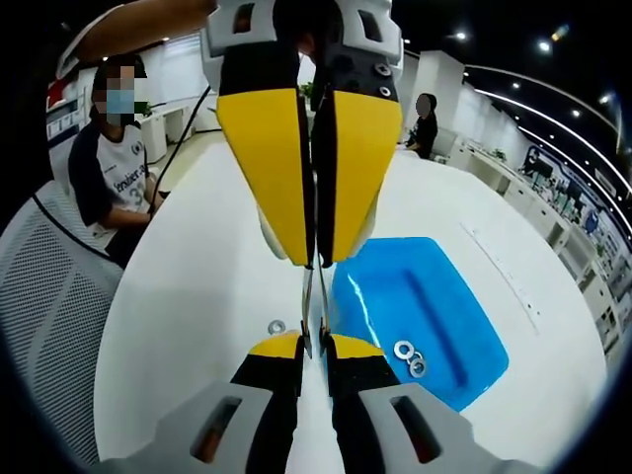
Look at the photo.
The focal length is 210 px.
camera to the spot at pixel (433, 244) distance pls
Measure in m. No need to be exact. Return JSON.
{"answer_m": 0.20}
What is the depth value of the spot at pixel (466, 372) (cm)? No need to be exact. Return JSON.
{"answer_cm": 13}
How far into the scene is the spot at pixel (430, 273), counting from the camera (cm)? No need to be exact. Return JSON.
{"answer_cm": 21}
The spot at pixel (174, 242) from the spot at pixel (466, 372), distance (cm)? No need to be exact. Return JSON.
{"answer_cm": 36}
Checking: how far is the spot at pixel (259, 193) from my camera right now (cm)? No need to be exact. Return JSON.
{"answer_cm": 5}
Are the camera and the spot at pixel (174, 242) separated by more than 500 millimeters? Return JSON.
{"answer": false}
